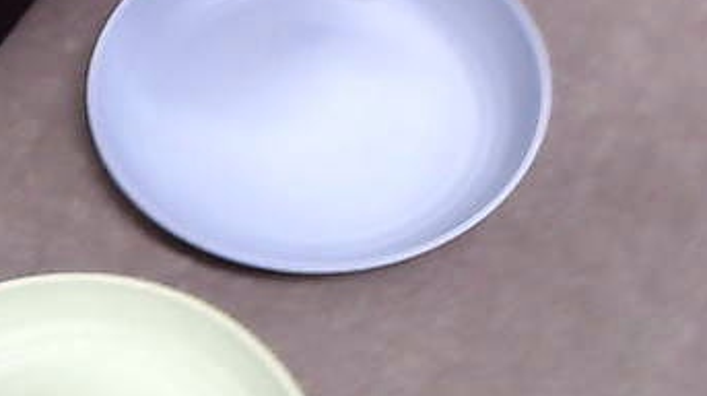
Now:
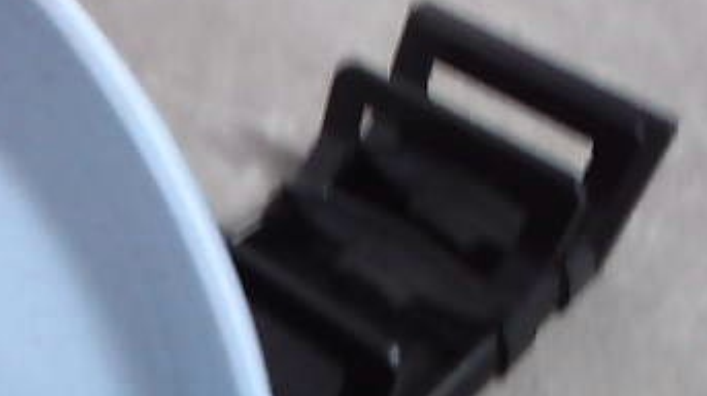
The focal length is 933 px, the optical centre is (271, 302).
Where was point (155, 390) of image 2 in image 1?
out of view
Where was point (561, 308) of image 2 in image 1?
out of view
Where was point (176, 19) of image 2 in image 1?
out of view
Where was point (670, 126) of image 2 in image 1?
out of view
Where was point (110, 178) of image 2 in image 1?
out of view
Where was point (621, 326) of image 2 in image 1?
out of view
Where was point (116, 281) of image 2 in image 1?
out of view
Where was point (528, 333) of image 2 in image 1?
out of view
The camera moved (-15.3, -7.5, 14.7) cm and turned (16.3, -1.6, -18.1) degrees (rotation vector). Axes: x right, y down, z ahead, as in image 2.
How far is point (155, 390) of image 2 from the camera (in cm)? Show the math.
Match in image 1: out of view, so can't triangulate
Depth ≈ 14.2 cm
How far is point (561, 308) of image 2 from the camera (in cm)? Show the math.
Match in image 1: out of view, so can't triangulate
Depth ≈ 38.9 cm
